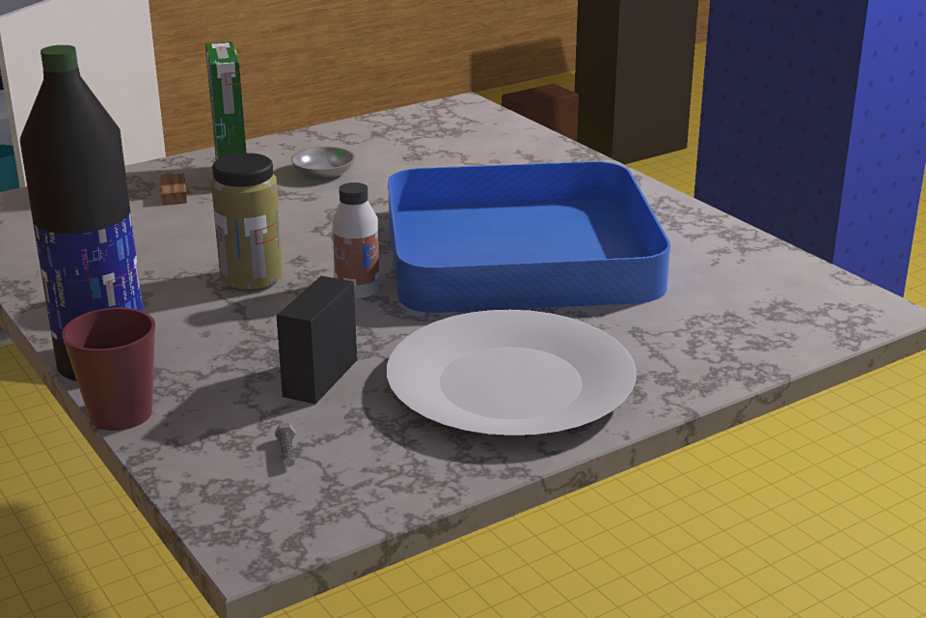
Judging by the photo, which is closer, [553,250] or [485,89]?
[553,250]

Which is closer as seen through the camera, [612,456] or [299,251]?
[612,456]

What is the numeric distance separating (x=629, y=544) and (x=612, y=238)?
2.901 feet

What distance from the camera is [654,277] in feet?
4.642

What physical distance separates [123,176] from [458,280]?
357mm

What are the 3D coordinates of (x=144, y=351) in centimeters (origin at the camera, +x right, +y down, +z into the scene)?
(-27.9, 3.7, 117.8)

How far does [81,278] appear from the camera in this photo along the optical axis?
1.229 m

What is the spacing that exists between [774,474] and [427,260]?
1.198 metres

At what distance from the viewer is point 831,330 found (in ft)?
4.487

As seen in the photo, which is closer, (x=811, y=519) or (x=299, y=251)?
(x=299, y=251)

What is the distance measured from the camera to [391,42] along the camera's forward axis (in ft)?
13.728

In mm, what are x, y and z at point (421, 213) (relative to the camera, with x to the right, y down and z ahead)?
(-51, -115, 1627)

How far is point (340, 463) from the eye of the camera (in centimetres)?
115.7

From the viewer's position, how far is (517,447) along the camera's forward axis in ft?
3.868

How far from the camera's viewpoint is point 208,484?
1.131 meters

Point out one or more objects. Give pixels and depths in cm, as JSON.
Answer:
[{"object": "bottle", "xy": [356, 240], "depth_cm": 140.5}, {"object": "box", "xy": [226, 98], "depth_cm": 164.3}]

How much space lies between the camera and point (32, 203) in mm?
1214

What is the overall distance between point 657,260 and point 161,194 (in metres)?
0.630
